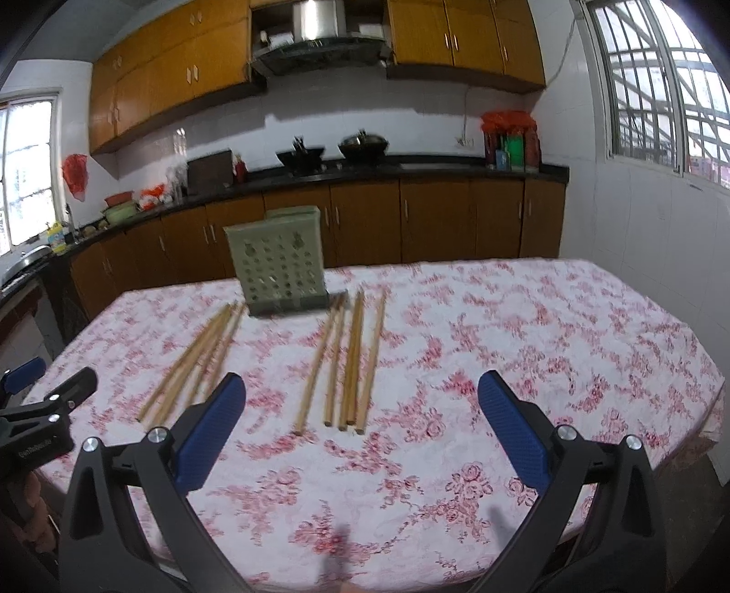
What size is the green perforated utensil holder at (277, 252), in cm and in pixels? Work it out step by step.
True size ~ 15.5 cm
Edges: (270, 211), (282, 312)
Apparent size = sqrt((282 - 270)**2 + (312 - 211)**2) = 102 px
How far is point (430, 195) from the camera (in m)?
1.443
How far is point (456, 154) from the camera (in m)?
1.823
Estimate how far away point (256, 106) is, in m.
1.602
